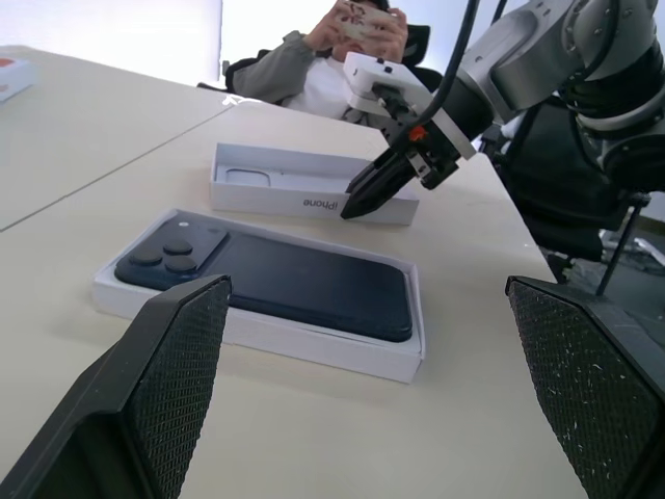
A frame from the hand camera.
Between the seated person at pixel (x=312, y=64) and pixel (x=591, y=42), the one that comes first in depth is pixel (x=591, y=42).
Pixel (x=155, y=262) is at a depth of 216 mm.
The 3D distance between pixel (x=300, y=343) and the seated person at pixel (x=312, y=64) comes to 869 mm.
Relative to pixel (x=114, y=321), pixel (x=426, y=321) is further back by 48 mm.
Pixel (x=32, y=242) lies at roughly 248 mm from the camera.
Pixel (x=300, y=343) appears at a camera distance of 206 mm.
